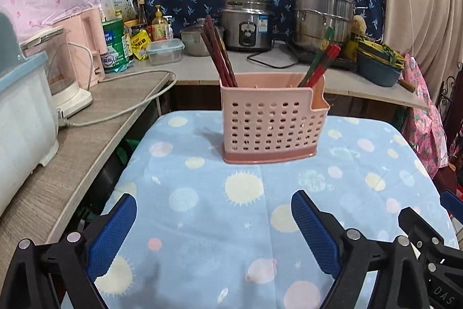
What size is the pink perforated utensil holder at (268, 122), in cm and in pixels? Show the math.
Actual span ≈ 15.8 cm
Opposite edges: (274, 72), (276, 162)
Apparent span = √((276 − 274)² + (162 − 72)²) = 90 px
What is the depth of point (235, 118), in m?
0.306
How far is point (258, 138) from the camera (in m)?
0.326
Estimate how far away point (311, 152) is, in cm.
35.7
